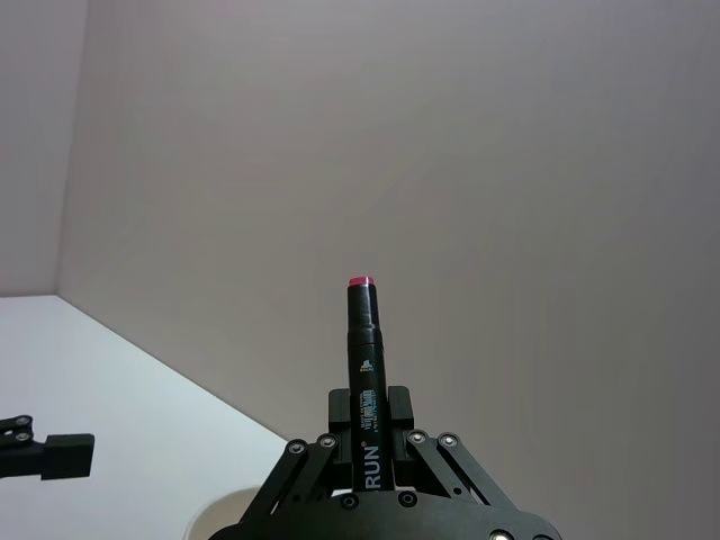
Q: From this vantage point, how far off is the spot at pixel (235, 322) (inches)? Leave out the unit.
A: 21.2
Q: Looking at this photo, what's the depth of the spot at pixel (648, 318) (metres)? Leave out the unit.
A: 0.325
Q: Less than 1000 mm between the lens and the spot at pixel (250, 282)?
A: yes
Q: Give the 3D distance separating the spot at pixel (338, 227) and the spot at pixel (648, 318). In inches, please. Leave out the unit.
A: 11.1
